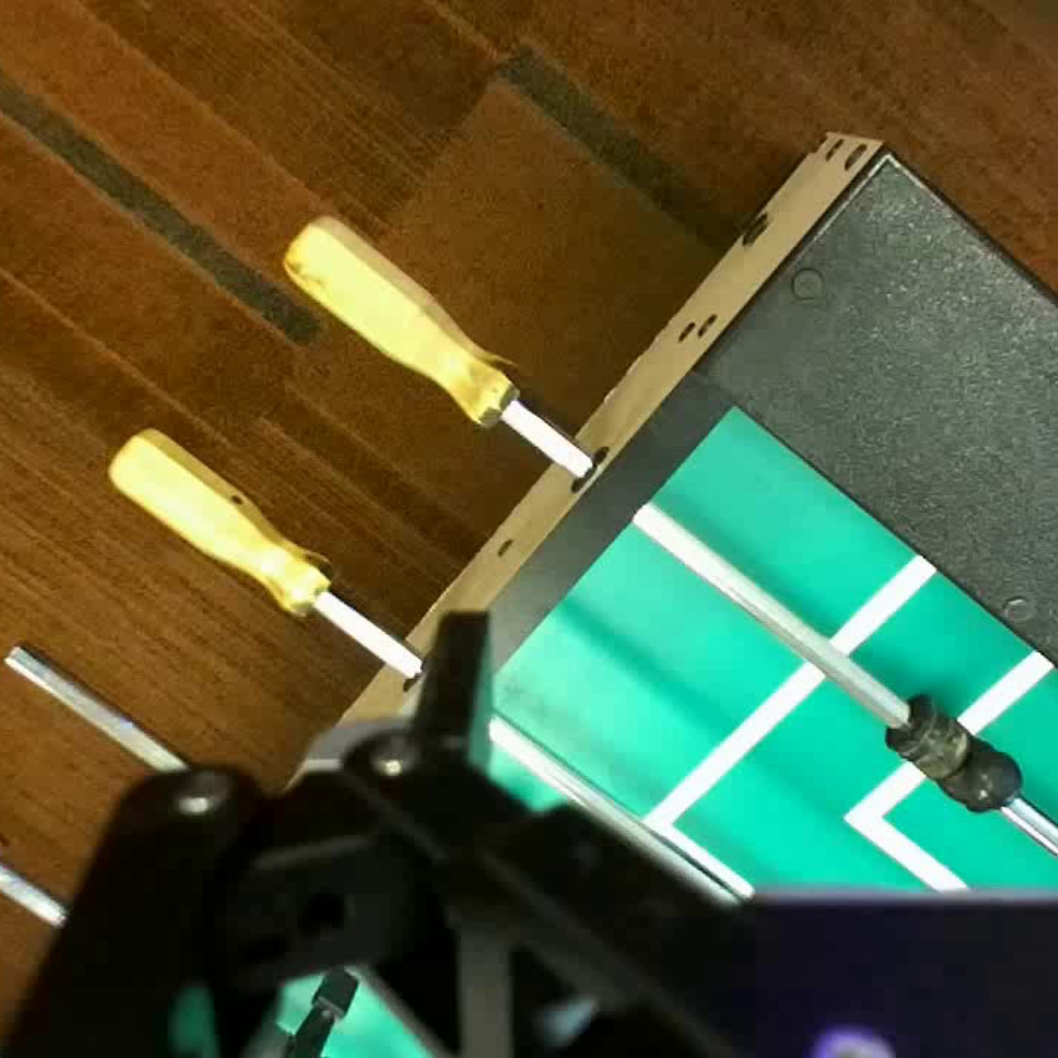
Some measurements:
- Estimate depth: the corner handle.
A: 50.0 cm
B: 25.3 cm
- A
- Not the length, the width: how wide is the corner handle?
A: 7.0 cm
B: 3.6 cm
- B
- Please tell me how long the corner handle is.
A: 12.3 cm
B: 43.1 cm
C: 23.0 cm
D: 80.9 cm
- A
